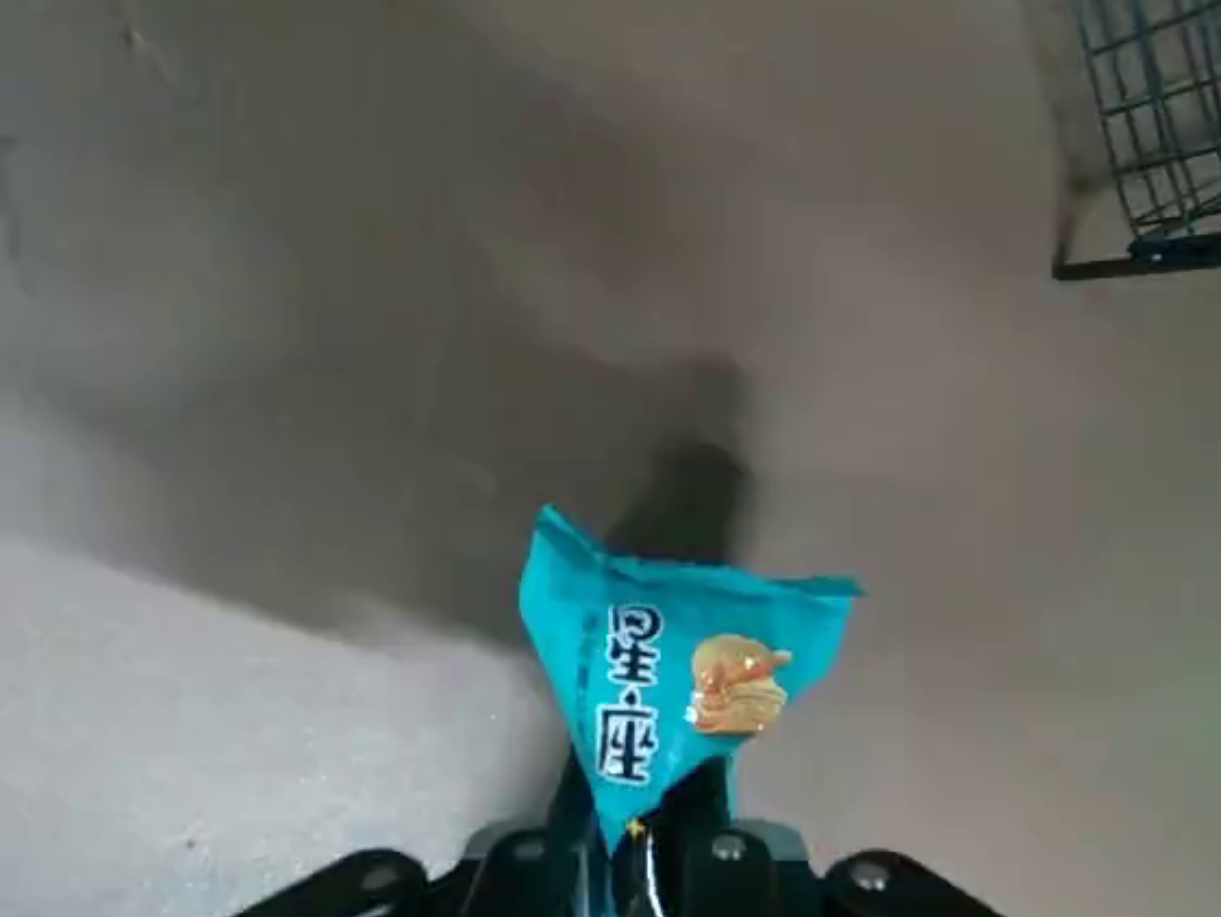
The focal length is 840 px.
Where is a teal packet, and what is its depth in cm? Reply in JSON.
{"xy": [674, 661], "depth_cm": 12.5}
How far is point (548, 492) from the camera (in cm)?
16.4
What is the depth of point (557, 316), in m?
0.159
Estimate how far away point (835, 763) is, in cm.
20.0
